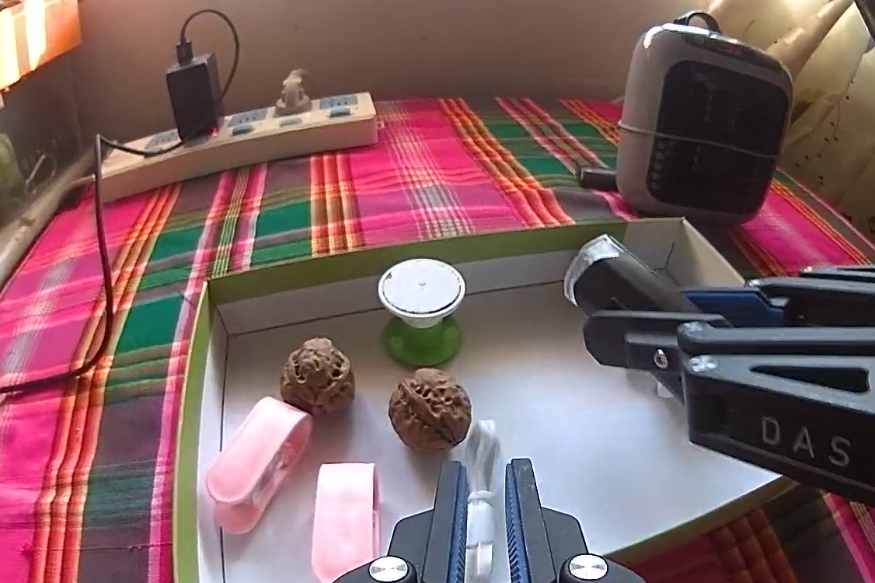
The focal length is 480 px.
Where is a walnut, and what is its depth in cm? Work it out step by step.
Location: (428, 407)
Edge pixels: (407, 376), (453, 446)
Span in pixels = √((453 − 407)² + (446 − 376)²) = 84 px
Real span ≈ 2.9 cm
Depth = focal length × real span ÷ span in pixels = 480 × 2.9 ÷ 84 = 16.6 cm
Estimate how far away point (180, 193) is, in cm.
30.3
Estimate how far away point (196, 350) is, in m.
0.16
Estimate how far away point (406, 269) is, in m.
0.19
